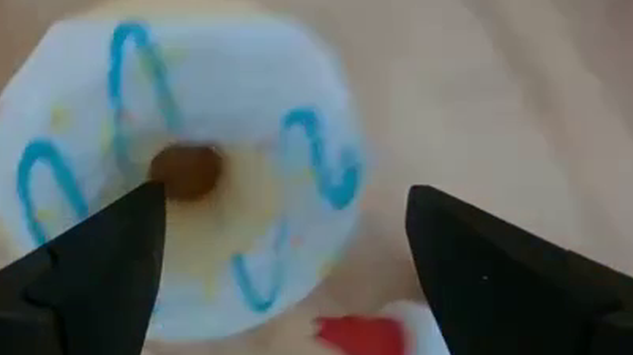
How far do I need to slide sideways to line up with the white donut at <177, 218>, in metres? 0.025 metres left, roughly.
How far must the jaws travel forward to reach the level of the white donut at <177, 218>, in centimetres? 0.7 centimetres or so.
